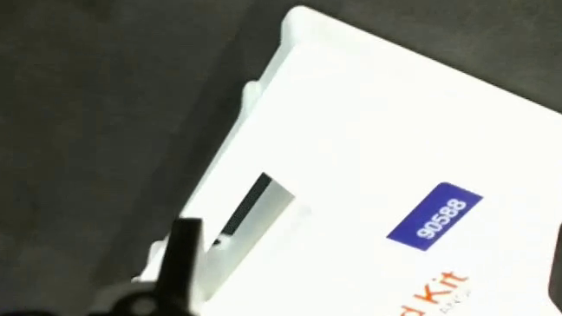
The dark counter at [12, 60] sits 28.2 cm from the camera.
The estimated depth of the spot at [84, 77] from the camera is 29.1 cm.
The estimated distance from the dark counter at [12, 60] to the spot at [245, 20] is 10.5 cm.
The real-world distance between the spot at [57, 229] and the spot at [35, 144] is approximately 6.6 cm.
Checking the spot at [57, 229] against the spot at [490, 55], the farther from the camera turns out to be the spot at [57, 229].
